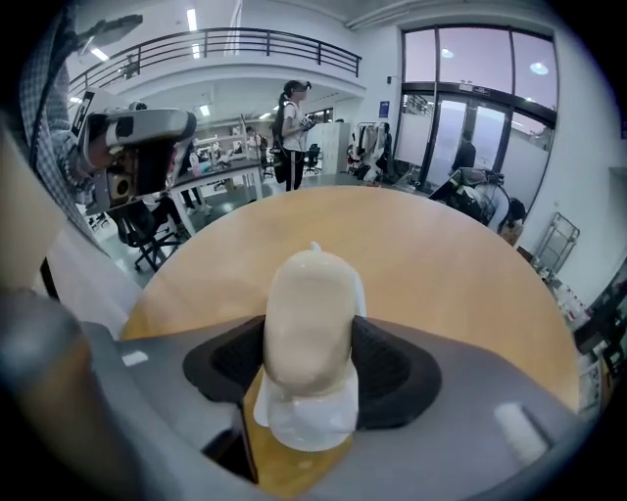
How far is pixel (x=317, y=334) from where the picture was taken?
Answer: Maybe 86 mm.
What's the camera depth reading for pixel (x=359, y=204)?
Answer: Somewhere near 415 mm.
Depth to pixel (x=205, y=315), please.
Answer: 162 mm, roughly.
